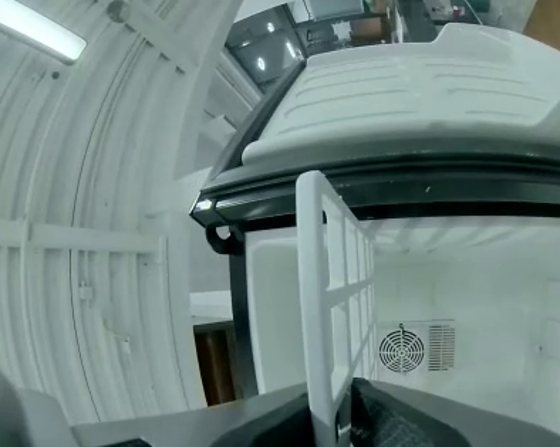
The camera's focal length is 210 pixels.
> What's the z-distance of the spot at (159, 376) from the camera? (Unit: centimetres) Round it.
147 cm
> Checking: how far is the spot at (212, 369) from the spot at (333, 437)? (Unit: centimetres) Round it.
223 cm
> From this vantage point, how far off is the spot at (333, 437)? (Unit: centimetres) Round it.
6 cm
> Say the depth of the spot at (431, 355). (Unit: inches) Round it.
10 in
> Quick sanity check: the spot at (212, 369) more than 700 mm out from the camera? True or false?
True
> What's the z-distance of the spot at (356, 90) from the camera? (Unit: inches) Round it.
9 in
